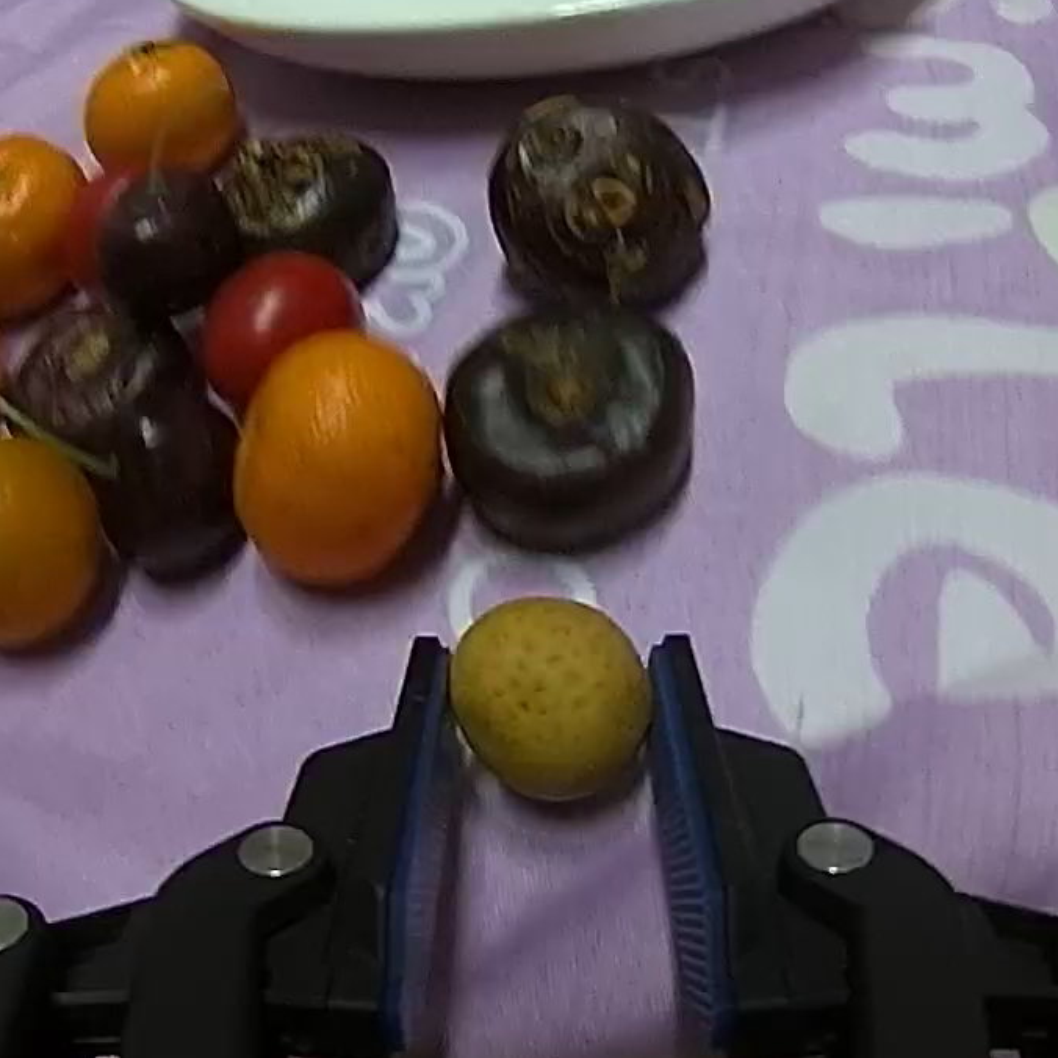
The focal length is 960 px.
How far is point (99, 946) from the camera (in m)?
0.068
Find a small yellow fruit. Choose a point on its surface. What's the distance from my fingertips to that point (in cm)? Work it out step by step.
Where the fingertips would meet: pixel (569, 690), depth ~ 12.9 cm
Small yellow fruit: pixel (550, 697), depth ~ 10.6 cm
Ahead = object depth - fingertip depth = 10.6 - 12.9 = -2.3 cm
Right of the fingertips ~ -0.2 cm
Down from the fingertips ~ -0.6 cm
Straight-line distance = sqrt(ahead**2 + right**2 + down**2) = sqrt((-2.3)**2 + (-0.2)**2 + (-0.6)**2) = 2.4 cm
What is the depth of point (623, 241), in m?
0.170
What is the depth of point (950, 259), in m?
0.181
